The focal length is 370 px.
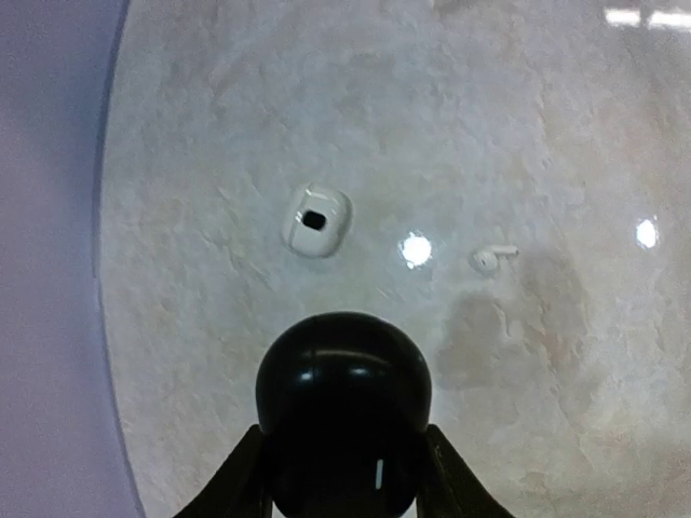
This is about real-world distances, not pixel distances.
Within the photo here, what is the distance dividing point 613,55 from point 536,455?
0.323 m

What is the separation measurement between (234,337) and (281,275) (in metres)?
0.076

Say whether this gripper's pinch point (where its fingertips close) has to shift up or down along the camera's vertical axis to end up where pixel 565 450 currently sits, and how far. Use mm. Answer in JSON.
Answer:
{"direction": "down", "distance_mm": 98}

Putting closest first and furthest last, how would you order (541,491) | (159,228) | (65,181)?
(541,491)
(159,228)
(65,181)

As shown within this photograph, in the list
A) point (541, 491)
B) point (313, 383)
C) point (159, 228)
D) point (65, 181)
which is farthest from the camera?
point (65, 181)

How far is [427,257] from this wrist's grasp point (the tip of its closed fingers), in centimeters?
18.7

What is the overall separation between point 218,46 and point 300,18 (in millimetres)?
99

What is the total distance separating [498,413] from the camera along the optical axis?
23.9 centimetres

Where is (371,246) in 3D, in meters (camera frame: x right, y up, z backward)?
(0.022, 0.005, -0.276)

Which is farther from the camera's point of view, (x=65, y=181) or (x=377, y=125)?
(x=65, y=181)

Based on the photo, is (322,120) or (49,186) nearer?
(322,120)

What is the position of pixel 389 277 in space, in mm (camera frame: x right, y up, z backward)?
(35, -18, -271)

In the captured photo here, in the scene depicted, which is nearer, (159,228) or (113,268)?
(159,228)

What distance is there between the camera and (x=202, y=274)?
332 millimetres

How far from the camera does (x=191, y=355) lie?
0.336 m

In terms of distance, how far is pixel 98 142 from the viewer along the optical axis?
420mm

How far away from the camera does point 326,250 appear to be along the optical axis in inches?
10.86

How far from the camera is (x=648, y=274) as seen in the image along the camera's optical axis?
203mm

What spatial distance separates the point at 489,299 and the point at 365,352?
0.659ft

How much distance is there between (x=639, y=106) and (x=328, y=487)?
316mm

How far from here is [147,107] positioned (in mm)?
372

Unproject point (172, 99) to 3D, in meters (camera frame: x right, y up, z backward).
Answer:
(-0.191, 0.173, -0.357)

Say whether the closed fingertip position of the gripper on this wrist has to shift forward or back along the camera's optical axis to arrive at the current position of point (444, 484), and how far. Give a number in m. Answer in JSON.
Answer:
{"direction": "back", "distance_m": 0.027}

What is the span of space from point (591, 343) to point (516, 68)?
0.703 feet

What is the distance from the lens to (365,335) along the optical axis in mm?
73

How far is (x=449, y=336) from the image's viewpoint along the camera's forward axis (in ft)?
0.835

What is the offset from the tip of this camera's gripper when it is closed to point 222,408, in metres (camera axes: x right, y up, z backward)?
(-0.116, -0.097, -0.229)
